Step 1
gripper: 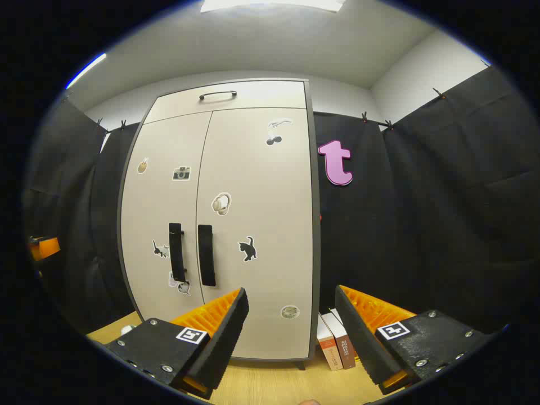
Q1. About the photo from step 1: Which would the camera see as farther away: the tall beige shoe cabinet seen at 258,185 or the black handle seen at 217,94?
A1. The black handle

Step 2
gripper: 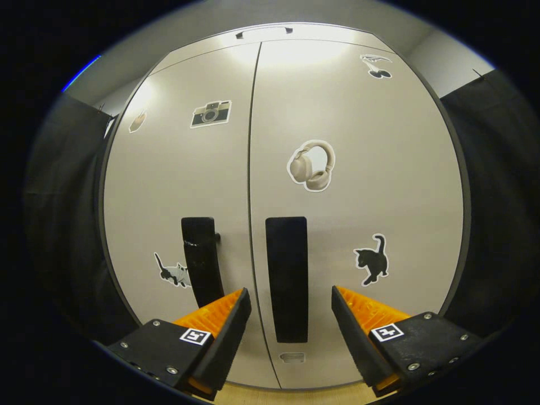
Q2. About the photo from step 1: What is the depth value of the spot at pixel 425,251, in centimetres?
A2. 64.5 centimeters

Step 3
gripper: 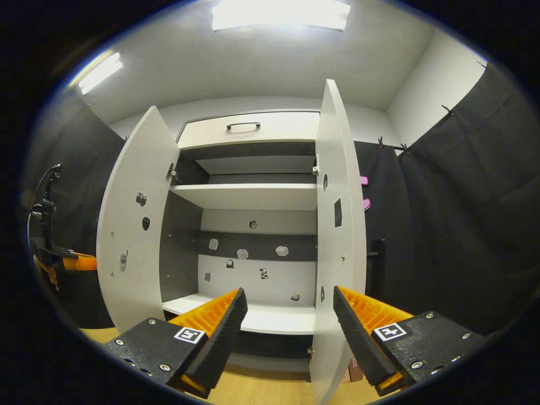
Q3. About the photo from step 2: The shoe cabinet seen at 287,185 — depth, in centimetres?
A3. 16.5 centimeters

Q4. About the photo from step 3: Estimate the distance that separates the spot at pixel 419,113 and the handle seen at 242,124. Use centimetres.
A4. 182.3 centimeters

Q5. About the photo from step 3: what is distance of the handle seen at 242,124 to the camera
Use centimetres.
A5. 56.8 centimeters

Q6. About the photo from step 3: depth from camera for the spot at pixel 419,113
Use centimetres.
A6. 112.4 centimeters

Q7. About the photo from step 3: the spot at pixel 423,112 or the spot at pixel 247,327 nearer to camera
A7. The spot at pixel 247,327

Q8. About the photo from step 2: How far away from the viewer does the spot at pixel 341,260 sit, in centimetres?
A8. 15.4 centimeters

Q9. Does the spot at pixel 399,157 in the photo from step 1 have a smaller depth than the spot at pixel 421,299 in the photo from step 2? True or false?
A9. False

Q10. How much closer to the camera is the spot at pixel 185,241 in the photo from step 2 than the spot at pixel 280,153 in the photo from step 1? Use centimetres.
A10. 26.0 centimeters

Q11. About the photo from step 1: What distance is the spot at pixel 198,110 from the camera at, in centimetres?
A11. 43.6 centimeters

